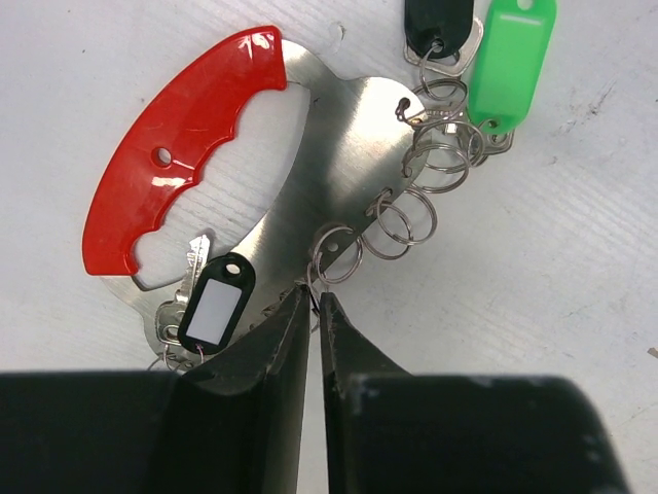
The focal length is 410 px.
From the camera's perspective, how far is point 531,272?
17.2cm

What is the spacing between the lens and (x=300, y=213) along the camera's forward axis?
0.16 m

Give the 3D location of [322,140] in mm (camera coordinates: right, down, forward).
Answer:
(-2, -41, 149)

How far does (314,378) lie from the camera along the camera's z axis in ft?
0.64

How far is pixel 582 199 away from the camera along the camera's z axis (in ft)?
0.53

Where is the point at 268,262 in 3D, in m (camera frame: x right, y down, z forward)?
(-0.024, 0.005, 0.166)

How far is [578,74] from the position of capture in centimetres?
14.3

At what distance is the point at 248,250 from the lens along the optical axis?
6.49 inches

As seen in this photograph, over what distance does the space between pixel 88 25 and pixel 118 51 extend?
0.01 metres

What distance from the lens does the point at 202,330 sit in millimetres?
173

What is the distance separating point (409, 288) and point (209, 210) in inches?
3.52

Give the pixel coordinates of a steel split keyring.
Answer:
(336, 253)

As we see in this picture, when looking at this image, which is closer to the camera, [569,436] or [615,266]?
[569,436]

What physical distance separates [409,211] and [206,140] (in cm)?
8.2

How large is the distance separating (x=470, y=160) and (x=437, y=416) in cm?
13.9

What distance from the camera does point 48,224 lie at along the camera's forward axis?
0.528ft

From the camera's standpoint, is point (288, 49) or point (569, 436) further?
point (288, 49)

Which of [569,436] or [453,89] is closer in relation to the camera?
[569,436]
